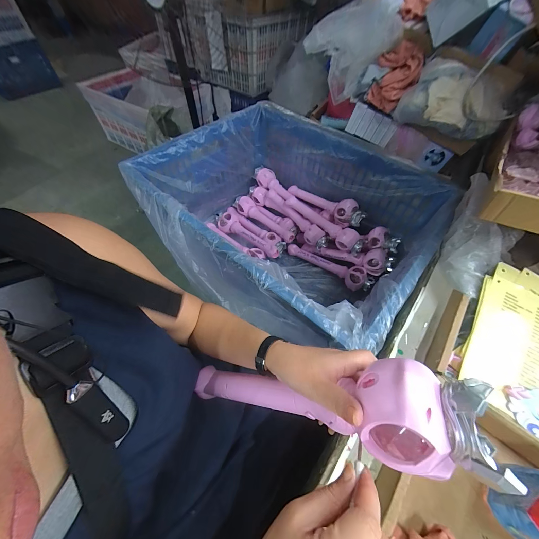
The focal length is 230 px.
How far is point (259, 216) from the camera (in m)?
0.988
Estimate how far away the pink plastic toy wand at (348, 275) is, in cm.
91.9
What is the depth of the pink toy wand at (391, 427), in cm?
26.6
